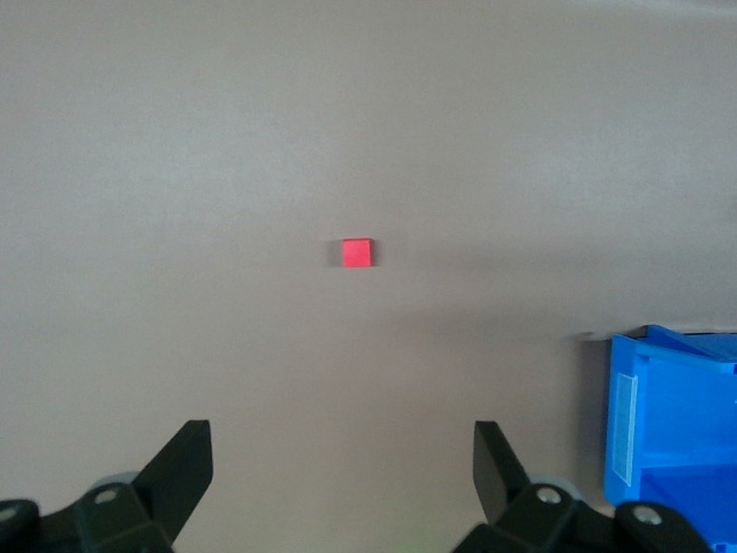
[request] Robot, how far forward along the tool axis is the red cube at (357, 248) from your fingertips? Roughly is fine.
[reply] 42 centimeters
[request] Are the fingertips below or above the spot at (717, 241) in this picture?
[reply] below
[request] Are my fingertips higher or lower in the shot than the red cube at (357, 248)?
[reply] lower
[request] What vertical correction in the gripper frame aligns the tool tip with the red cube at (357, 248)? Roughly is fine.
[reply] up: 7 centimeters
